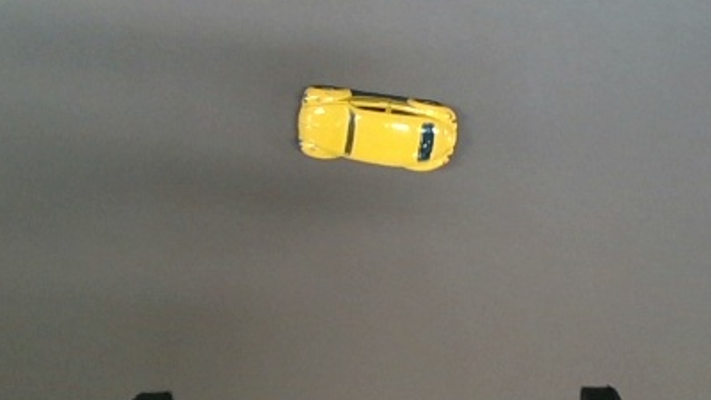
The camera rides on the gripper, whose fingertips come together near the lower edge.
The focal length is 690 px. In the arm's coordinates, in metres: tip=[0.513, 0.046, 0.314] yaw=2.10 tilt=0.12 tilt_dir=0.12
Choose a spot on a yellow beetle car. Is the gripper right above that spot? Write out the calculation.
Yellow beetle car: at (404, 132)
Where the gripper would land: (425, 142)
Offset right in the picture ≈ -0.013 m
Offset up in the picture ≈ 0.007 m
Picture right, in the arm's axes = (cos(yaw), sin(yaw)) = (cos(2.10), sin(2.10)) = (-0.505, 0.863)
Picture up, in the arm's axes = (-sin(yaw), cos(yaw)) = (-0.863, -0.505)
Move = offset right × picture right + offset up × picture up = -0.013 × (-0.505, 0.863) + 0.007 × (-0.863, -0.505) = (0.001, -0.015) m
New position = tip + move = (0.513, 0.046) + (0.001, -0.015) = (0.514, 0.031) m
Length of the move = √(0.001² + (-0.015)²) = 0.015 m
Lined up (within 0.02 m)? 0.015 < 0.02, so yes
